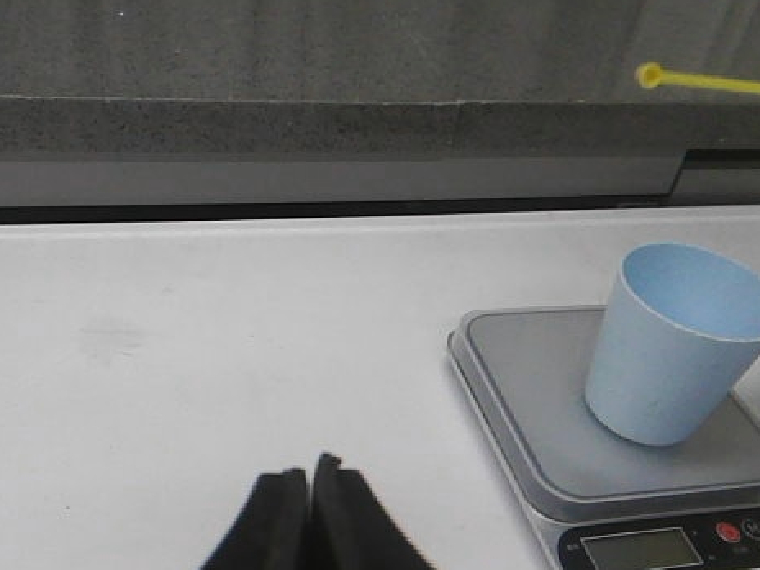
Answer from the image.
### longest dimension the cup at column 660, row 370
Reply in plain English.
10 cm.

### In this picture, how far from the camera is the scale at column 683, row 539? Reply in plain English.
The depth is 39 cm.

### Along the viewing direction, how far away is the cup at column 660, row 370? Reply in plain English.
It's 37 cm away.

